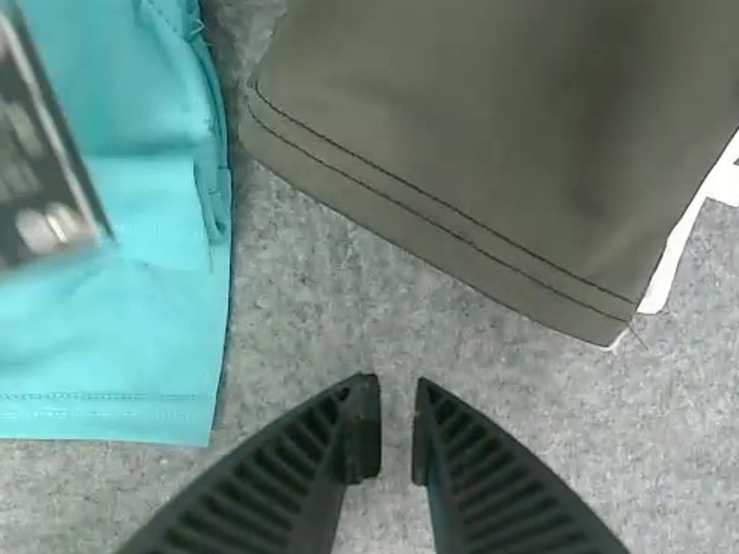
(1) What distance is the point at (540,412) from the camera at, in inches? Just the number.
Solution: 10.7
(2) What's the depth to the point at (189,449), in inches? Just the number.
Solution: 10.5
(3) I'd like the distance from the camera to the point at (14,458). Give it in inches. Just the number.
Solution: 10.6
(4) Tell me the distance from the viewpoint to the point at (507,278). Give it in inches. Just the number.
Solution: 8.5
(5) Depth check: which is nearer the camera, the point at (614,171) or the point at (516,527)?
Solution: point at (516,527)
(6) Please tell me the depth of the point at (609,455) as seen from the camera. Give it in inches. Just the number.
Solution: 10.8
